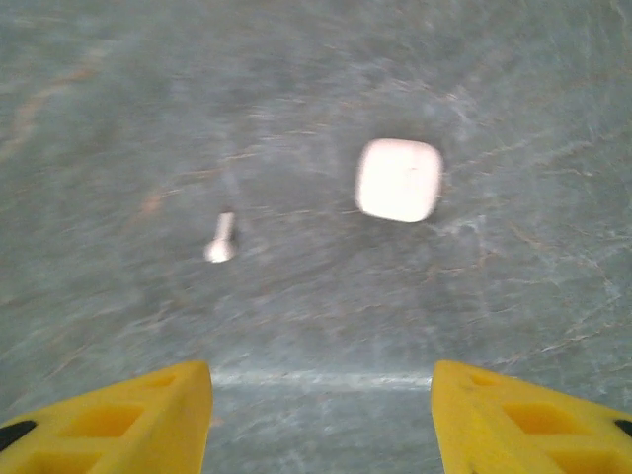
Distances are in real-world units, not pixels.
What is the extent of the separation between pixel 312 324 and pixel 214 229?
0.301 ft

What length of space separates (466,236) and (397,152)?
67 mm

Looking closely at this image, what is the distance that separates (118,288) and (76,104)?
13.3cm

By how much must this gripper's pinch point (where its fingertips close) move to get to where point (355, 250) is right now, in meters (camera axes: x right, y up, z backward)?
(0.022, 0.025, -0.152)

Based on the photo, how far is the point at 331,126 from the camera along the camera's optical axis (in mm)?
234

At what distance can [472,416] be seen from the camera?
2.74 inches

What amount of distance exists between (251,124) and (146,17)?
0.318 ft

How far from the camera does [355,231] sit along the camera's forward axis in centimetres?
24.3

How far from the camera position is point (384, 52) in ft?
0.726

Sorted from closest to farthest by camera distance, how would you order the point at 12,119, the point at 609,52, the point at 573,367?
the point at 609,52 < the point at 573,367 < the point at 12,119

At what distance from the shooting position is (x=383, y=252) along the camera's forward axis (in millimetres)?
242

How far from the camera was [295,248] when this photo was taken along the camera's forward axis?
252 millimetres

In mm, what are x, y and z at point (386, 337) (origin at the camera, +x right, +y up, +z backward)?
(43, -67, -251)

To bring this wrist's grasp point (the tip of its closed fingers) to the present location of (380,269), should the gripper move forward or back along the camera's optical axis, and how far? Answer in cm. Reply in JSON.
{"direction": "forward", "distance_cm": 15.1}

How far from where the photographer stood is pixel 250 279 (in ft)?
0.861

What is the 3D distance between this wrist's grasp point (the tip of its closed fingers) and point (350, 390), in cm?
18.5

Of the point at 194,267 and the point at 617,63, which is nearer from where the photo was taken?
the point at 617,63

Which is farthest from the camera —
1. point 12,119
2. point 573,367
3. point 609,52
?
point 12,119

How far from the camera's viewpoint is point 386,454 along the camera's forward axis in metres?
0.266

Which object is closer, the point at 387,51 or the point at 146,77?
the point at 387,51

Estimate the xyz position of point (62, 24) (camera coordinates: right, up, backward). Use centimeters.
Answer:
(-17.2, 14.0, -25.6)

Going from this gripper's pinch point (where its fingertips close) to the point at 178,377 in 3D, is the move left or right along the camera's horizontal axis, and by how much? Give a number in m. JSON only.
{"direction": "left", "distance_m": 0.030}

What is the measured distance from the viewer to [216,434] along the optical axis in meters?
0.290

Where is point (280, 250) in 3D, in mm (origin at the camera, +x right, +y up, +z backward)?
(-26, -11, -254)

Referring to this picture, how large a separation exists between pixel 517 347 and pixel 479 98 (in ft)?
0.496

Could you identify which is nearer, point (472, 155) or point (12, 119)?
point (472, 155)

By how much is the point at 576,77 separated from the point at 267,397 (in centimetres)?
27.7
